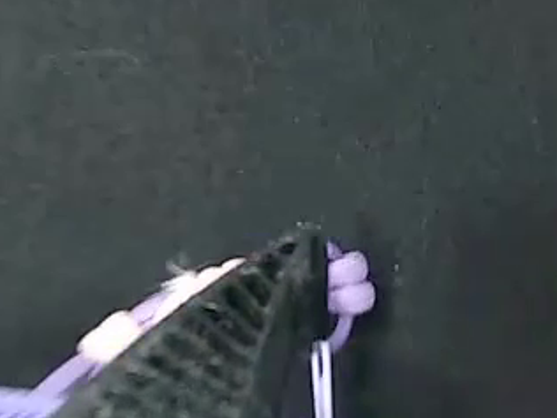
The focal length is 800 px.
Depth estimate for the surface at 508,163, please.

About 18.8 cm

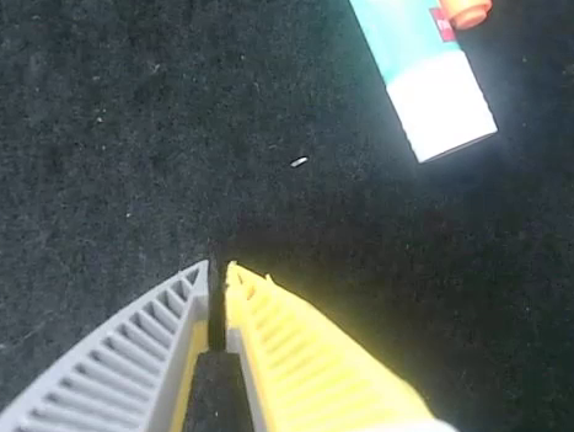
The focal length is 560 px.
Depth estimate for the surface at 300,228, please.

About 14.1 cm

